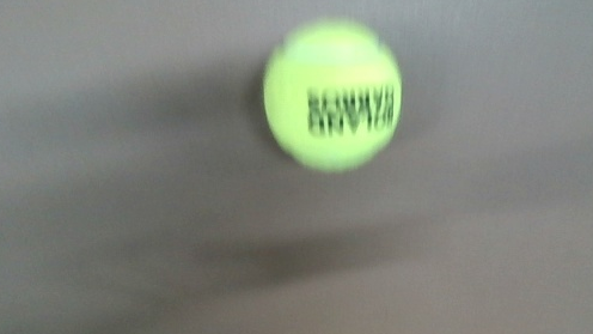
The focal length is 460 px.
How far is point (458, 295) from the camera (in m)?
0.301
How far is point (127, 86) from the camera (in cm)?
24.9
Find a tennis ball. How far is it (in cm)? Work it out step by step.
Position in the image: (331, 78)
Edge pixels: (264, 96), (399, 96)
Apparent size = 399 - 264 = 135 px
Actual size ~ 6.2 cm
Distance from the camera = focal length * actual size / apparent size = 460 * 6.2 / 135 = 21.1 cm
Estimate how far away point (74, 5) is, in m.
0.236
